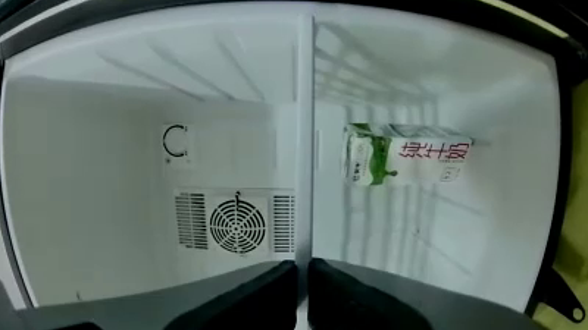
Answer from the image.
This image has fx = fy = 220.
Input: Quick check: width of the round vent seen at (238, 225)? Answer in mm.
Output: 80 mm
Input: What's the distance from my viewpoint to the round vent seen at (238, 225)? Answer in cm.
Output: 29.4 cm
